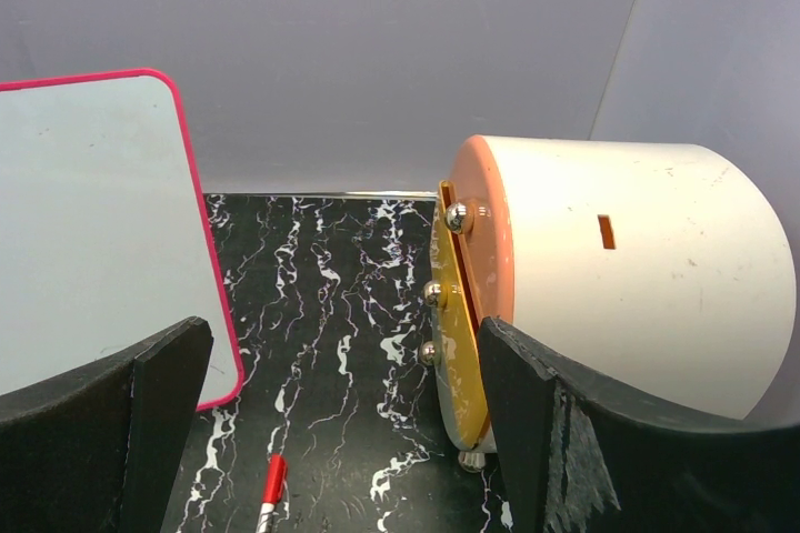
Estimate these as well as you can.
Seen through the back of a slide of this image, which side holds the blank whiteboard near (56, 261), left or right?
Answer:
right
Is it true that the marker near (278, 465) is anywhere but the right half of the image?
Answer:
yes
Is the marker near (278, 465) inside a full-height crop that spans from the image's right edge to the gripper?
Answer:
no
